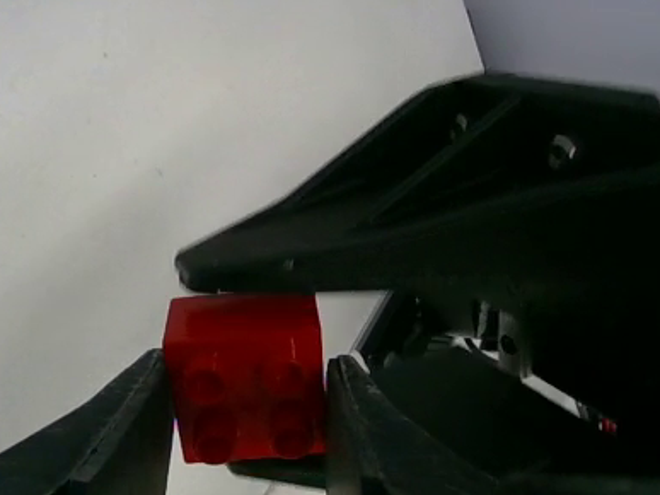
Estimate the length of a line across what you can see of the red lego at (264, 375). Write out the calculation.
Physical span ≈ 3.0 cm
Endpoints: (173, 382), (323, 372)
Apparent span = √((323 - 173)² + (382 - 372)²) = 150 px
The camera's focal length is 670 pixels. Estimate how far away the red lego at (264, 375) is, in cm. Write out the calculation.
Distance = focal length · physical span / apparent span = 670 · 3.0 / 150 = 13.4 cm
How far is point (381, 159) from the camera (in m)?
0.15
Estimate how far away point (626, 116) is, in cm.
12.1
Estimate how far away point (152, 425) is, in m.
0.12
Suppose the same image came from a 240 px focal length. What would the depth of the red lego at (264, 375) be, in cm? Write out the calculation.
Distance = focal length · physical span / apparent span = 240 · 3.0 / 150 = 4.8 cm
